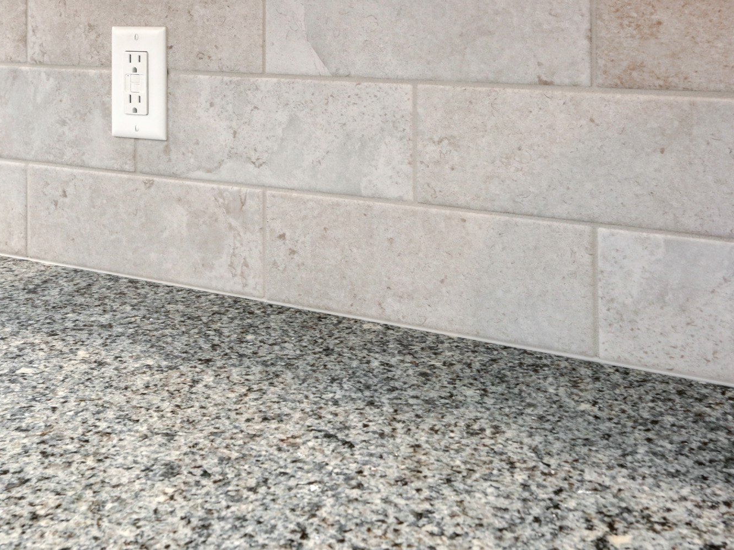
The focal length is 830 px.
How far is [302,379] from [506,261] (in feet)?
0.86

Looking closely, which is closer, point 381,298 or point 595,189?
point 595,189

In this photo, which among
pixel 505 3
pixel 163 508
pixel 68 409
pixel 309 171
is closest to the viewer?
pixel 163 508

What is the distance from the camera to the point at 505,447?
2.19ft

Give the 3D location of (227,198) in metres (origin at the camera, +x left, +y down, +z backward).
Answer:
(0.18, -0.10, -1.10)

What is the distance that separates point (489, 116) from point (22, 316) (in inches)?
23.6

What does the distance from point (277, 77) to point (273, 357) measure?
1.21 feet

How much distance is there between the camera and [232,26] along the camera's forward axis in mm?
1069

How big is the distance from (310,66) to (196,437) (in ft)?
1.69

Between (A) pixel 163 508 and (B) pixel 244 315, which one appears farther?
(B) pixel 244 315

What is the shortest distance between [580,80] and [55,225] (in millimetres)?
816

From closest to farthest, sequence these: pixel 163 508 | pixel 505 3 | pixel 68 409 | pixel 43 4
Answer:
pixel 163 508 → pixel 68 409 → pixel 505 3 → pixel 43 4

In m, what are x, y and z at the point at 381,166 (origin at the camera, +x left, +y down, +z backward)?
(-0.02, -0.13, -0.98)

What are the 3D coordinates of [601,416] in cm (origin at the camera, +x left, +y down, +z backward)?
(-21, 13, -74)

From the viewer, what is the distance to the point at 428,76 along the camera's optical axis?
932 mm

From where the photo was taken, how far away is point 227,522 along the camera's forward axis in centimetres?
54

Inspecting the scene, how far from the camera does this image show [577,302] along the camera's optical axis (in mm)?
876

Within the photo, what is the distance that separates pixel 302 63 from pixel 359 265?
0.84ft

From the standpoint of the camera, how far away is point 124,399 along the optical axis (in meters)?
0.76

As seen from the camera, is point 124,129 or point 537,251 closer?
point 537,251

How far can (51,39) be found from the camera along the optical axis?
48.4 inches

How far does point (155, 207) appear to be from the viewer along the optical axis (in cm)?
116

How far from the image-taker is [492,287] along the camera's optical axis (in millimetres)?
924
